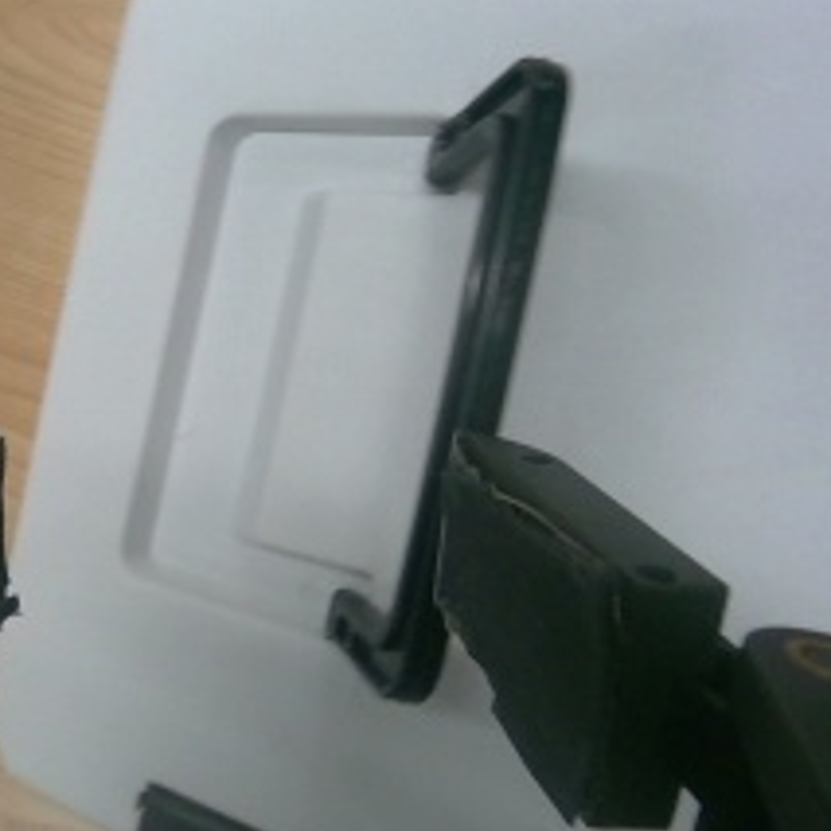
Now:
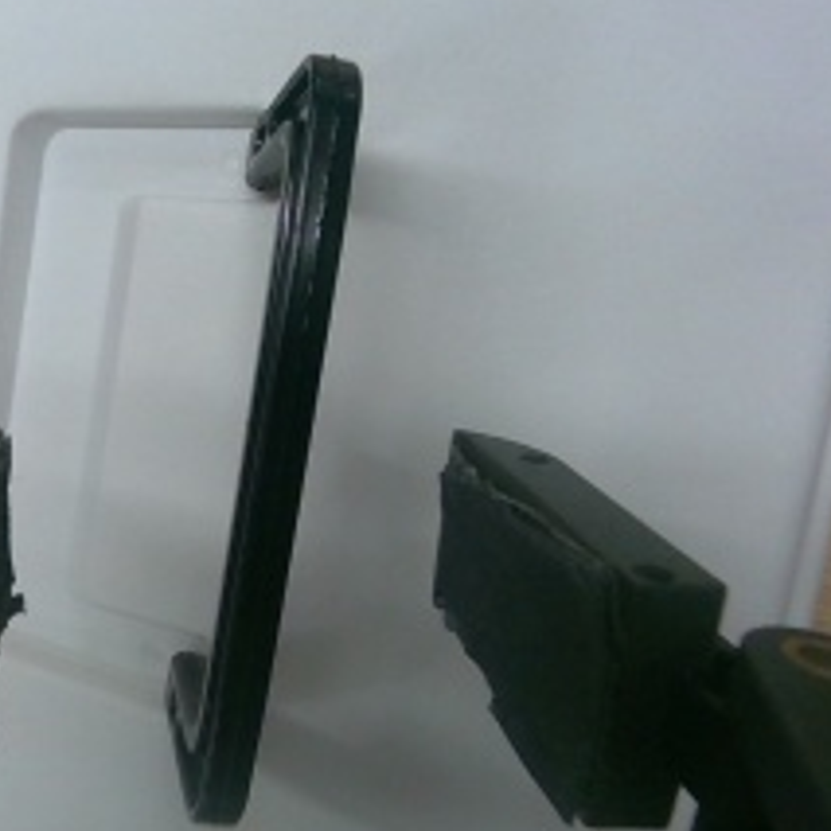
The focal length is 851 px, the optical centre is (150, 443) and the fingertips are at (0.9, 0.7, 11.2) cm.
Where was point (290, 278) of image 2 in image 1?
[494, 258]
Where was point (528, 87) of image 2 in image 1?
[694, 99]
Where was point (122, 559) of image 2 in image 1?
[292, 509]
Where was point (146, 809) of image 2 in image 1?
[300, 728]
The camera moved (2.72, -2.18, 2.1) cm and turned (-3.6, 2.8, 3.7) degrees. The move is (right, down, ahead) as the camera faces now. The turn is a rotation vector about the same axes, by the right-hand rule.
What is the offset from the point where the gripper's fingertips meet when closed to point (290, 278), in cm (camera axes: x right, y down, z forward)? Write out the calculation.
Same point in image 1: (494, 258)
Lens distortion: small
Without the rotation = (494, 258) rotated by (3.6, -2.8, -3.7) degrees = (437, 184)
Parallax in x = 437 - 290 = 147 px
Pixels from centre = 437 - 150 = 287 px
Depth = (focal length * move right - pixels from centre * move ahead) / parallax = (851 * 2.72 - 287 * 2.1) / 147 = (2314.72 - 602.7) / 147 = 1712.02 / 147 = 11.6 cm
Right of the camera = (x - centre x) * depth / focal length = (290 - 150) * 11.6 / 851 = 1.9 cm
Down from the camera = (y - centre y) * depth / focal length = (278 - 443) * 11.6 / 851 = -2.2 cm
Offset = (right, down, depth) - fingertips = (1.9, -2.2, 11.6) - (0.9, 0.7, 11.2) = (1.0, -2.9, 0.4) cm
Would closing now pinch that exact spot? no
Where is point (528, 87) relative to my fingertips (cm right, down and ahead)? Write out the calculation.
Same point in image 1: (694, 99)
Lens distortion: small
Without the rotation = (694, 99) rotated by (3.6, -2.8, -3.7) degrees = (627, 13)
Parallax in x = 627 - 528 = 99 px
Pixels from centre = 627 - 150 = 477 px
Depth = (focal length * move right - pixels from centre * move ahead) / parallax = (851 * 2.72 - 477 * 2.1) / 99 = (2314.72 - 1001.7) / 99 = 1313.02 / 99 = 13.3 cm
Right of the camera = (x - centre x) * depth / focal length = (528 - 150) * 13.3 / 851 = 5.9 cm
Down from the camera = (y - centre y) * depth / focal length = (87 - 443) * 13.3 / 851 = -5.6 cm
Offset = (right, down, depth) - fingertips = (5.9, -5.6, 13.3) - (0.9, 0.7, 11.2) = (5.0, -6.3, 2.1) cm
Would closing now pinch that exact spot? no
